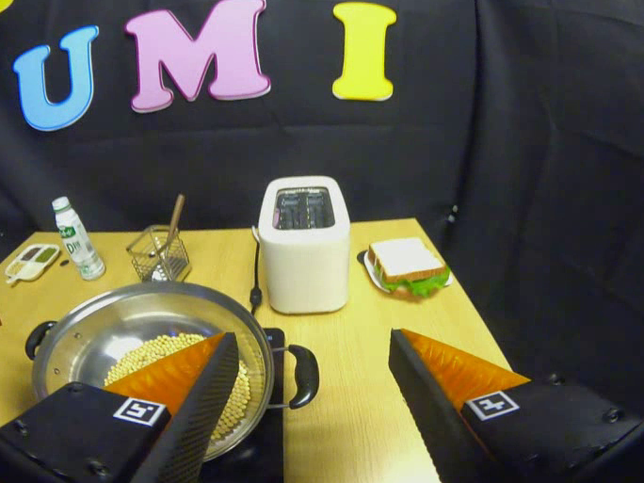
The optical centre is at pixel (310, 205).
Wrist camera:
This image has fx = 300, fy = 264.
Prompt: Relative to the camera, where is the bottle? Axes are x right, y down, z forward; units are m.
Response: (-0.472, 0.124, 0.499)

Prompt: position of the white toaster wrt camera, x right, y down, z forward, units m?
Response: (-0.010, 0.016, 0.438)

